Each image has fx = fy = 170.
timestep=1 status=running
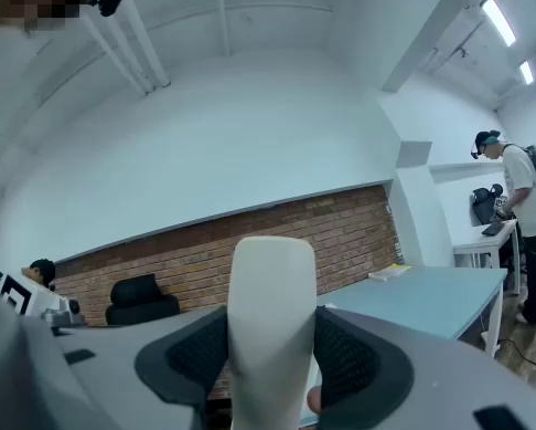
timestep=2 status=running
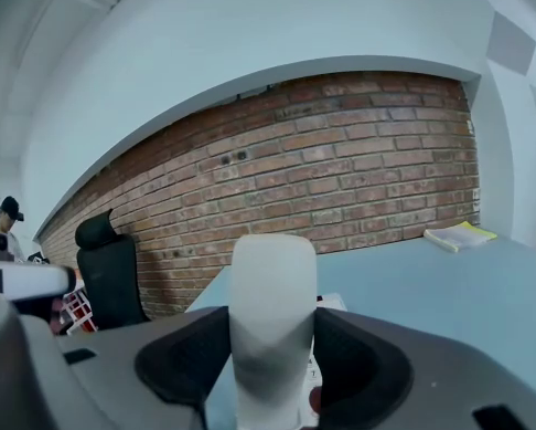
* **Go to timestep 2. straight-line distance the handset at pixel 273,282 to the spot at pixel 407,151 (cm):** 74.1
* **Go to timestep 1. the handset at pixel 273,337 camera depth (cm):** 7.8
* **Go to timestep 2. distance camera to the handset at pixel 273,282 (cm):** 8.8
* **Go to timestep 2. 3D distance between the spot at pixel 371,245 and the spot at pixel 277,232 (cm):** 38.7
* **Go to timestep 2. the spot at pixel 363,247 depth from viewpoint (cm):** 60.6
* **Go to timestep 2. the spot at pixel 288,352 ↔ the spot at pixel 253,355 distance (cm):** 2.0
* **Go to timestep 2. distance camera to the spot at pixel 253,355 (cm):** 7.9
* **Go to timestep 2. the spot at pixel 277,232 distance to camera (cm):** 66.6
